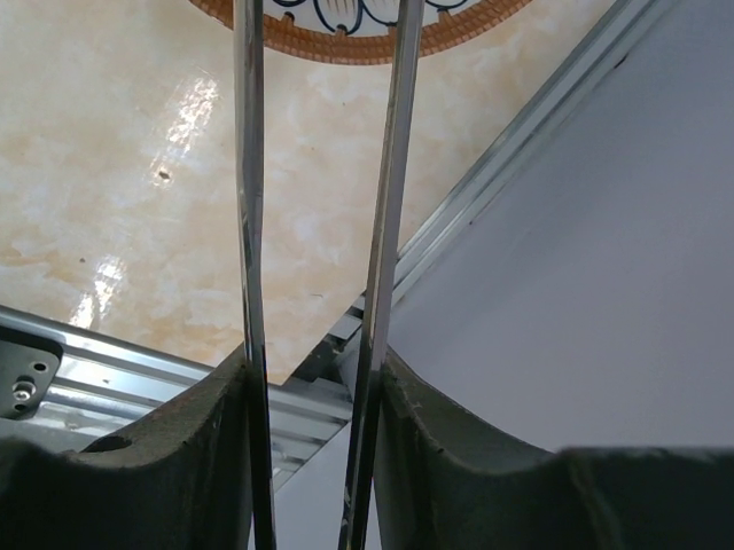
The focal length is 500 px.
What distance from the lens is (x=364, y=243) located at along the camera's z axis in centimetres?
30.0

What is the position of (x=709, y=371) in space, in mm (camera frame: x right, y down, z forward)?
(147, 42, 223)

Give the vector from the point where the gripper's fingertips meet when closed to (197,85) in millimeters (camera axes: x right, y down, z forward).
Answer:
(-61, -107, 70)

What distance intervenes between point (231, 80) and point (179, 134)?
0.117ft

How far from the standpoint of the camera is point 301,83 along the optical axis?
0.757 feet

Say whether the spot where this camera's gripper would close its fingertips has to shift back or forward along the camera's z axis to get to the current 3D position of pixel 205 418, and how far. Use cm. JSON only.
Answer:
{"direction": "back", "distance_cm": 6.6}

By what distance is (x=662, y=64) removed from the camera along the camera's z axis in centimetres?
28.7

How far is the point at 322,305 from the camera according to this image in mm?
323

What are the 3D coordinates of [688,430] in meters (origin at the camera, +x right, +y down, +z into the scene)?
(0.137, 0.067, 0.222)

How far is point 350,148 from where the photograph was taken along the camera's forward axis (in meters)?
0.258

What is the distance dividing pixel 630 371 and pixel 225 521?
0.736ft

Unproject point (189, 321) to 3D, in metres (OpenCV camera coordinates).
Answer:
(-0.111, 0.029, 0.302)

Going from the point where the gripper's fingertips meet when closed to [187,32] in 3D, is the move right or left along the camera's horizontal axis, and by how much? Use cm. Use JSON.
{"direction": "left", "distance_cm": 6.0}

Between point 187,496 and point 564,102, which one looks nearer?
point 187,496

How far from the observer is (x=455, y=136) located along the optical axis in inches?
10.68

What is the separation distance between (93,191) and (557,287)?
0.258 meters

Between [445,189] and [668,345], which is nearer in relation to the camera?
[668,345]

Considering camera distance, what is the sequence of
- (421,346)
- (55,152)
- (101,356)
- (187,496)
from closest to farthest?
(187,496) < (55,152) < (101,356) < (421,346)

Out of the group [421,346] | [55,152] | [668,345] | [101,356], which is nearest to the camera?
[55,152]

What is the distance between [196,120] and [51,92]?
6.2cm

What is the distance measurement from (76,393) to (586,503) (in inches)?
13.89

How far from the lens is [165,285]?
0.921ft

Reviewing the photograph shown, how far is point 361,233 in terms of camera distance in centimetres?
29.5

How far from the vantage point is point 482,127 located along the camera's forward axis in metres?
0.272

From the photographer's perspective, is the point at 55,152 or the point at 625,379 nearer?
the point at 55,152

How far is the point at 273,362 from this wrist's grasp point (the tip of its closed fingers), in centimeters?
20.6

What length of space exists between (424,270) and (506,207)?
78mm
